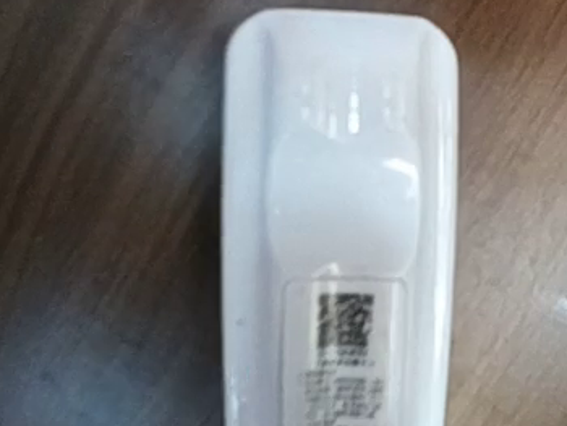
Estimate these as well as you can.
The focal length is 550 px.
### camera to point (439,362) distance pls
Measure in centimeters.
10.9 centimeters

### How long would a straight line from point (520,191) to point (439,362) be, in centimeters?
4.7 centimeters

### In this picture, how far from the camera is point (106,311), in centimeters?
12.5 centimeters

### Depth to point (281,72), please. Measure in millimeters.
105 millimeters

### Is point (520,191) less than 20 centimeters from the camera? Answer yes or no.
Yes

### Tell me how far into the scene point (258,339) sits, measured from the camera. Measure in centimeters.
10.5 centimeters

